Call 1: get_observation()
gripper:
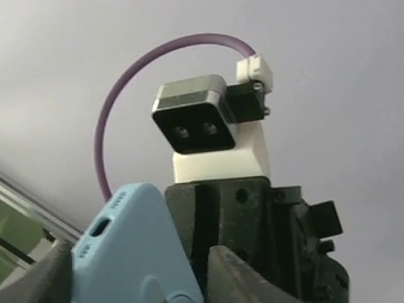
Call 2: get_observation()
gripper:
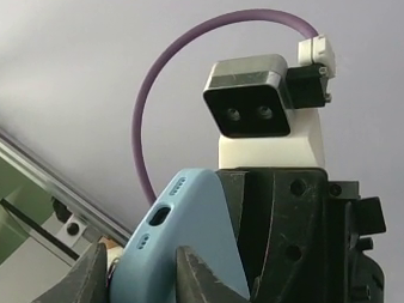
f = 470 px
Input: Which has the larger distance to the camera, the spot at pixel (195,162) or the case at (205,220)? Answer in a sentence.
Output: Between the spot at pixel (195,162) and the case at (205,220), the one lying at greater depth is the spot at pixel (195,162).
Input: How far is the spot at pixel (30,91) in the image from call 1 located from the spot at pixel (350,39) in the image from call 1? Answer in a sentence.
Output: In the real scene, the spot at pixel (30,91) in the image from call 1 and the spot at pixel (350,39) in the image from call 1 are separated by 19.0 inches, point to point.
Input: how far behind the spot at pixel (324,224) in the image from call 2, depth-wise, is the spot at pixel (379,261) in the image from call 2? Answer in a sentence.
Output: The distance from the camera to the spot at pixel (379,261) in the image from call 2 exceeds that to the spot at pixel (324,224) in the image from call 2 by 18.6 inches.
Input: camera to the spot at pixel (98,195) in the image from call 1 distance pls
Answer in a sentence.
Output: From where the picture was taken, the spot at pixel (98,195) in the image from call 1 is about 31.7 inches away.
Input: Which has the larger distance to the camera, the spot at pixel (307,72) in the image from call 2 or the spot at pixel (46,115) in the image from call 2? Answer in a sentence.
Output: For the spot at pixel (307,72) in the image from call 2 versus the spot at pixel (46,115) in the image from call 2, the deeper object is the spot at pixel (46,115) in the image from call 2.
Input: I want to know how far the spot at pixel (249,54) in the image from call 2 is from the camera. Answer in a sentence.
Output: The estimated depth of the spot at pixel (249,54) in the image from call 2 from the camera is 25.1 inches.
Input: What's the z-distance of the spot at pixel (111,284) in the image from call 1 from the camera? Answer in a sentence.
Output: The spot at pixel (111,284) in the image from call 1 lies at roughly 6.3 inches from the camera.
